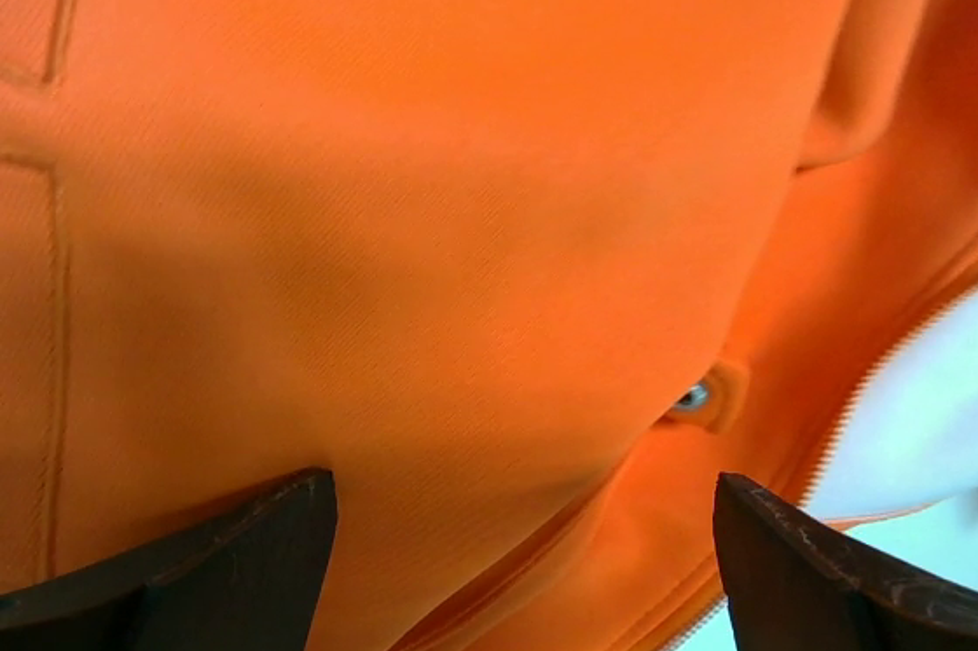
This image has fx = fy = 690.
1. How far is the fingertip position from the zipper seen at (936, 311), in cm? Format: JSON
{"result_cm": 13.5}
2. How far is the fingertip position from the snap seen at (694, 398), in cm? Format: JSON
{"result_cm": 6.4}
